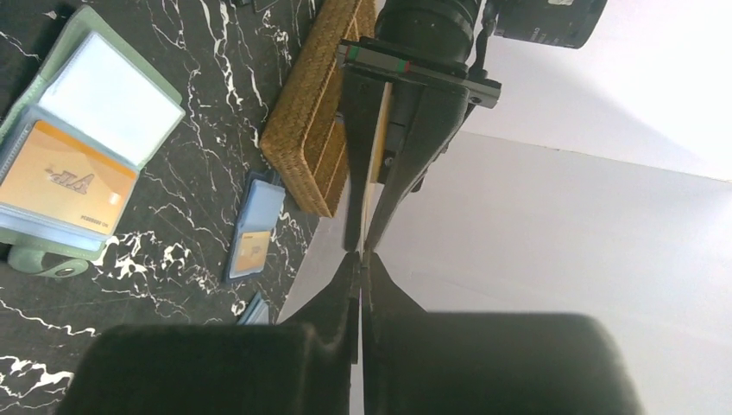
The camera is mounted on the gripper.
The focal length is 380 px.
In the comparison between the white card at pixel 112,95 and point 710,274, the closer to the camera is the white card at pixel 112,95.
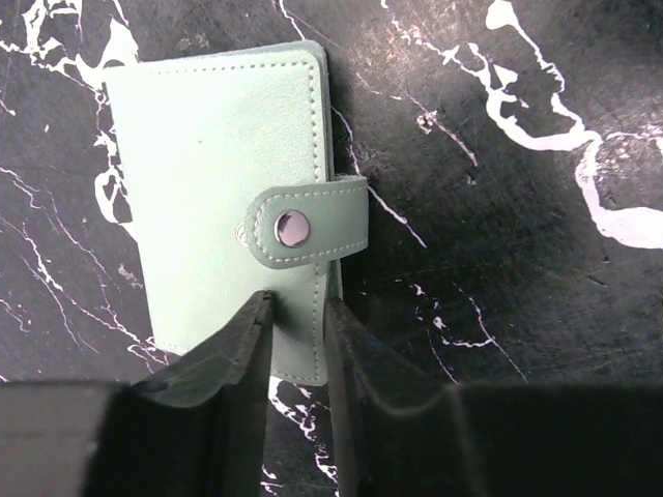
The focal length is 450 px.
In the comparison between the snap strap at pixel 309,223 and point 122,393, the closer to the camera is point 122,393.
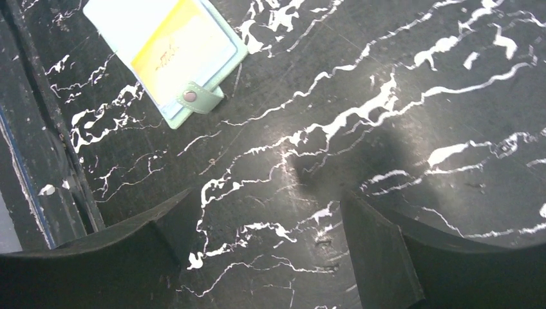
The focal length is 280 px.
In the comparison between point 261,289 and point 174,243, the closer to the camera is point 174,243.
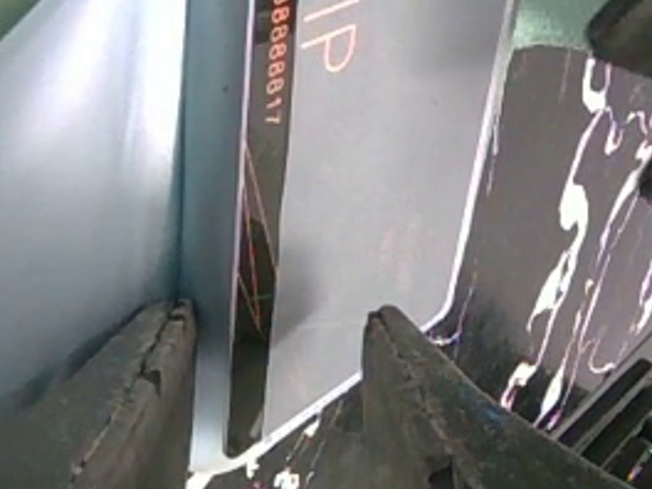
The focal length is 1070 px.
In the comparison between point 277,384 and point 159,23, the closer to the camera is point 159,23.
